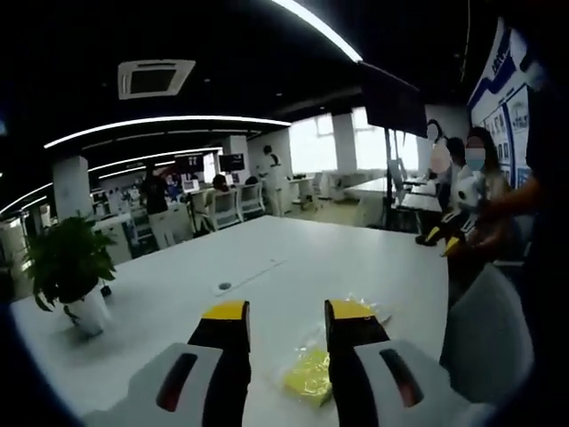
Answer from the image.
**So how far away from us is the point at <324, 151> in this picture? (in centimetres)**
Maybe 529.8 cm.

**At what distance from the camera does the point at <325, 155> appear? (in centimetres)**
Roughly 529.1 cm.

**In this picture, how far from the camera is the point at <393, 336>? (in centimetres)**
It's roughly 27.3 cm from the lens.

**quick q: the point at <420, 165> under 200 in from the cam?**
yes

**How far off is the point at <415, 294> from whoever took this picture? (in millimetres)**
Somewhere near 376 mm.

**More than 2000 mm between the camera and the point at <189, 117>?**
yes

